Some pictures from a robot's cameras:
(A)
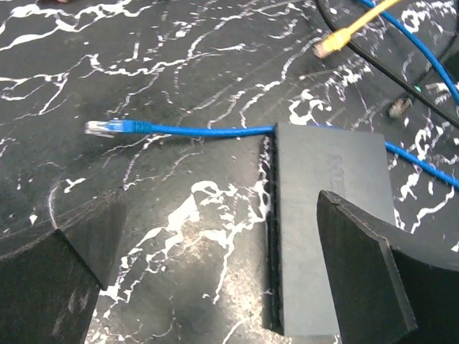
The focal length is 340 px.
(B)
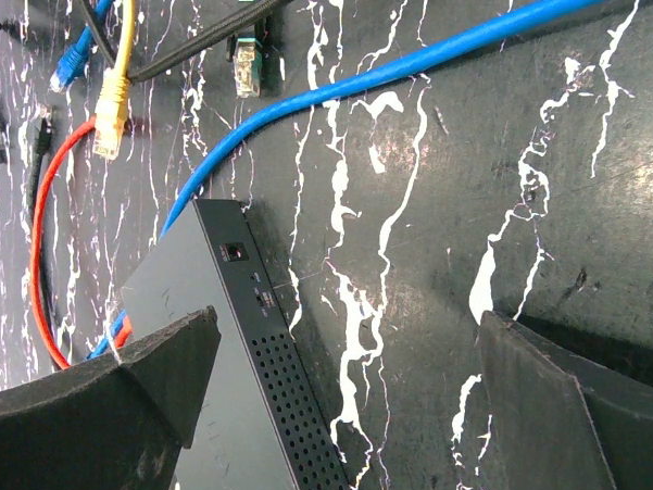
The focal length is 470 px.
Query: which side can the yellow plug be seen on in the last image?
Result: left
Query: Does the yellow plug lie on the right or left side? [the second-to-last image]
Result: right
